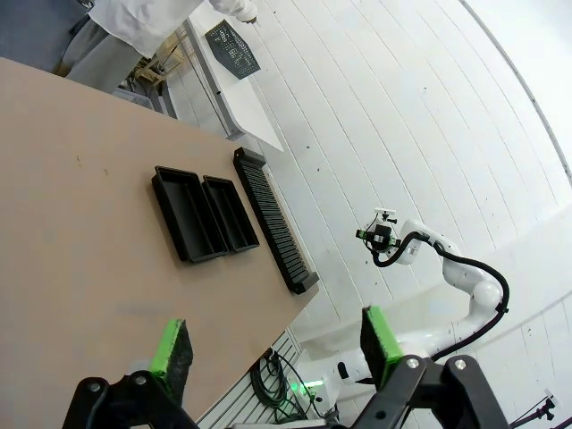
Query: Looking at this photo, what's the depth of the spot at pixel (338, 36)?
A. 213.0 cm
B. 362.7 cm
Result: A
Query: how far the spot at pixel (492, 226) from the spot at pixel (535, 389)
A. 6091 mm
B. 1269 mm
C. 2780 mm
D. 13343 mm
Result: B
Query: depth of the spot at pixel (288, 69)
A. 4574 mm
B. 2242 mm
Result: B
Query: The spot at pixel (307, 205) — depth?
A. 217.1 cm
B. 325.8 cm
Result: A
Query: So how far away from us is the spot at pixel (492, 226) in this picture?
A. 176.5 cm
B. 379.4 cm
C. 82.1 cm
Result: A
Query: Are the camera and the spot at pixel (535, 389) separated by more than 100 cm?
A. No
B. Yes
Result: B
